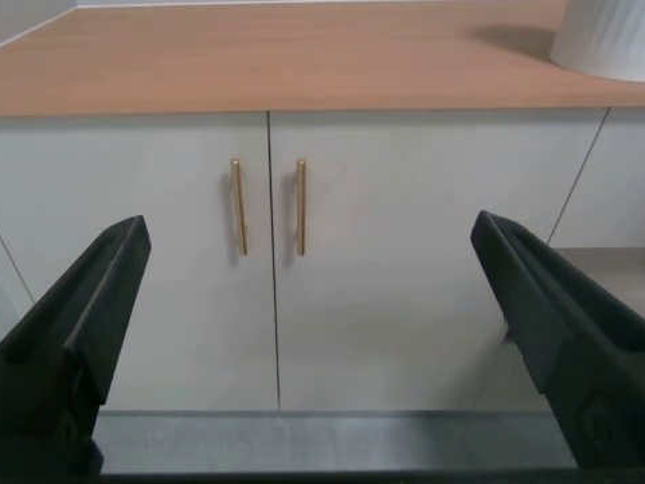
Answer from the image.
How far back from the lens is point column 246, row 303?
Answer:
0.649 m
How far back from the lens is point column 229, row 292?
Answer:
0.631 m
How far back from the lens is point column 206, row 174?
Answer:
0.503 m
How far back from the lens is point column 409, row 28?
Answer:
0.712 m
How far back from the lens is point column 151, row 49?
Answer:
0.600 m
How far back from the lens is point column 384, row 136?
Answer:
0.493 m
